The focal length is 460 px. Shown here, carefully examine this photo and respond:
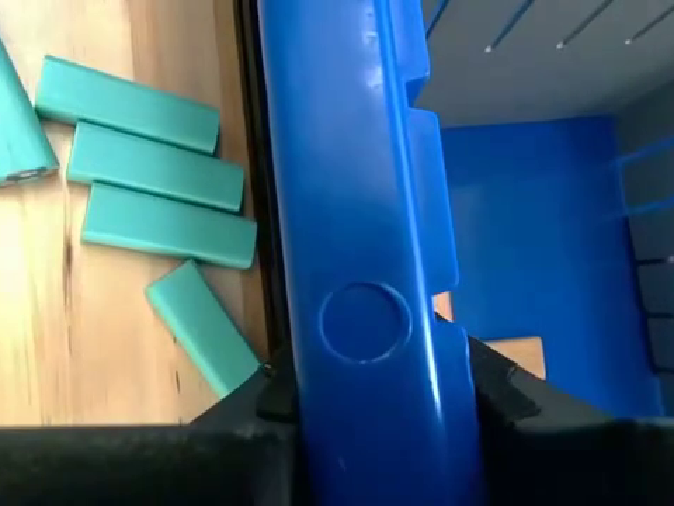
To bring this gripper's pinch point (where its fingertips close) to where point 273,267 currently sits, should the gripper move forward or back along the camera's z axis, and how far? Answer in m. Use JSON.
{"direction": "forward", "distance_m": 0.117}

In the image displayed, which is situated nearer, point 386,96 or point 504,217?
point 386,96

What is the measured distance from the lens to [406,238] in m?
0.066

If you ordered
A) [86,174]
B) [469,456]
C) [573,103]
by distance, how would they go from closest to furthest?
1. [469,456]
2. [86,174]
3. [573,103]

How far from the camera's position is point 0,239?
0.587 ft

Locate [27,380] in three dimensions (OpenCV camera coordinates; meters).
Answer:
(-0.123, 0.051, 0.178)

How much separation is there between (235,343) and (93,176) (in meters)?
0.094

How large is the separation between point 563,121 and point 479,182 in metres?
0.070

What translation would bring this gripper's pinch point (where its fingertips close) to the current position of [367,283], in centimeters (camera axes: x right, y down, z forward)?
(-0.6, -1.5, -4.4)

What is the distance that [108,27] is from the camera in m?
0.203

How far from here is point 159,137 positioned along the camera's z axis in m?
0.200

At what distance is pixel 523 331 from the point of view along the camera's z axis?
276 millimetres

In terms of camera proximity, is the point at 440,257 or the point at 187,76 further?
the point at 187,76

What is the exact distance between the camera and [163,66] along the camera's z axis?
21.3 cm

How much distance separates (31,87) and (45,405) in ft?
0.428

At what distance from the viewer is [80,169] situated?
0.608 ft

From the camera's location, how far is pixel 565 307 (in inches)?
11.10

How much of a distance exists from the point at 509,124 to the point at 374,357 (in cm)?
26.4

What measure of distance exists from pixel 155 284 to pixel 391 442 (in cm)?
16.1

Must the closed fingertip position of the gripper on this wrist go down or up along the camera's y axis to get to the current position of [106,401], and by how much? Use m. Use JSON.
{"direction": "down", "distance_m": 0.044}

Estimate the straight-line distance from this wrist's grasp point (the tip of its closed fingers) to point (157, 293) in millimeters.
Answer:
124

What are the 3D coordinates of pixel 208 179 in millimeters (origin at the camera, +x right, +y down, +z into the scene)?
(-59, -34, 210)

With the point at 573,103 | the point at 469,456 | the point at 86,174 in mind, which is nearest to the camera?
the point at 469,456

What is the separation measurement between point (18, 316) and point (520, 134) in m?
0.284

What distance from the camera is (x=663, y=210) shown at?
267mm

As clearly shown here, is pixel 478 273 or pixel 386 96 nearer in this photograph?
pixel 386 96

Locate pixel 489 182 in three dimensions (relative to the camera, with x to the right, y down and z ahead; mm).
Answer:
(94, -44, 282)
